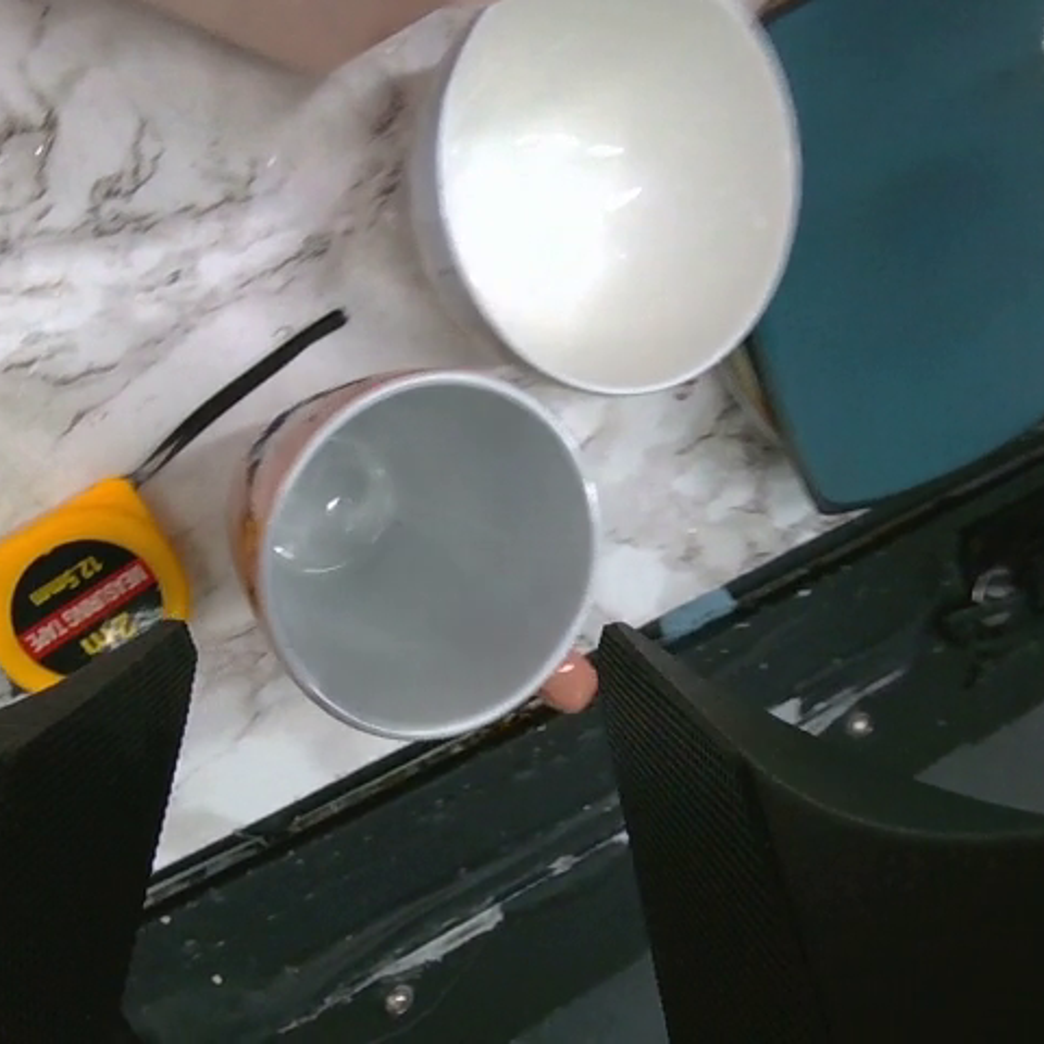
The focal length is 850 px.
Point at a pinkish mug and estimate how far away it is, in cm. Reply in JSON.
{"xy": [420, 555], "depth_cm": 25.7}
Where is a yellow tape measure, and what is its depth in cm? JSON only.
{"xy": [79, 610], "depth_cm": 23.6}
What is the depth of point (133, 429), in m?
0.253
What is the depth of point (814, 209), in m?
0.293
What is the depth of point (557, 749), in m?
0.332
